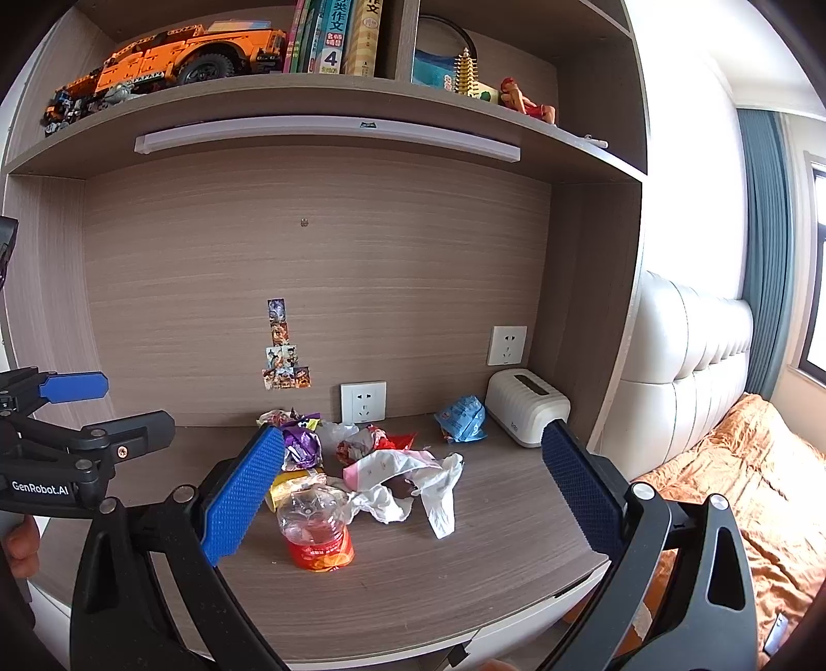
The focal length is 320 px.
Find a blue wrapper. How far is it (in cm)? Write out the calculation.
Location: (460, 420)
Edges: (446, 433), (485, 410)
Span in the image = √((485 - 446)² + (433 - 410)²) = 45 px
True span ≈ 8.0 cm
Depth = focal length · true span / span in the image = 320 · 8.0 / 45 = 56.9 cm
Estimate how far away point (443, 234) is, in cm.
53.7
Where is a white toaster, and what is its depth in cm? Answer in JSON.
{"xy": [523, 404], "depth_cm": 54.5}
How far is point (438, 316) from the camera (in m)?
0.586
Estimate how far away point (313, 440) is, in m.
0.415
